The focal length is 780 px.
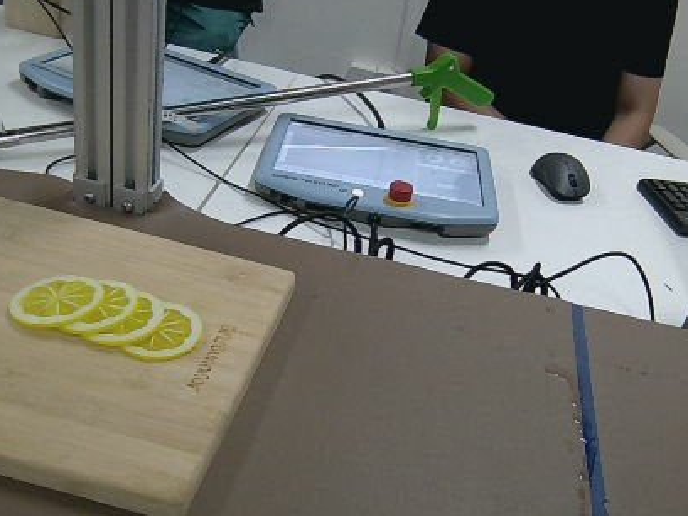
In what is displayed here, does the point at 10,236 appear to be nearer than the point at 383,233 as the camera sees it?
Yes

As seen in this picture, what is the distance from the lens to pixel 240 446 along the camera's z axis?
47.0 centimetres

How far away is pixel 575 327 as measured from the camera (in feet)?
2.08

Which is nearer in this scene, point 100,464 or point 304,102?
point 100,464

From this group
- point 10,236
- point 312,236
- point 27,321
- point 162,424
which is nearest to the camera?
point 162,424

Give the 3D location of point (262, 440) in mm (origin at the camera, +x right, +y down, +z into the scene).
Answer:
(-50, 112, 475)

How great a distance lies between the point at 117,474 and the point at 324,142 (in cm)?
68.6

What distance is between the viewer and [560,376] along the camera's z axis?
22.66 inches

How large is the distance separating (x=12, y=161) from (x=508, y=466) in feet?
2.26

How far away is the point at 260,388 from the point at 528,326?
0.775 ft

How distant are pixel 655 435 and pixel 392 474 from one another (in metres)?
0.20

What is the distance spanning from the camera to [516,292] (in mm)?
665

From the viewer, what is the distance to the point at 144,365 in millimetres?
490

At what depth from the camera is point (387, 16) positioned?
8.129 feet

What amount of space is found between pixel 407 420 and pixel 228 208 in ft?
1.55

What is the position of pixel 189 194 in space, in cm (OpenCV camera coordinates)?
(-18.1, -7.4, 92.9)

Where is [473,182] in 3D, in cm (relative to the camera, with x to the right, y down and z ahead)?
(16.8, -9.7, 101.4)

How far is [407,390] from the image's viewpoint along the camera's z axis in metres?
0.54

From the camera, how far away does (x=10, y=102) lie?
1.05 m

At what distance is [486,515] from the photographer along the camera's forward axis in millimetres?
453

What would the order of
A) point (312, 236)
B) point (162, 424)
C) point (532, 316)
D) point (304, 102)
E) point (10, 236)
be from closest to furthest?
point (162, 424)
point (10, 236)
point (532, 316)
point (312, 236)
point (304, 102)

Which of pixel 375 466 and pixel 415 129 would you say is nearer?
pixel 375 466

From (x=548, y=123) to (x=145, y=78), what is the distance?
3.805 feet
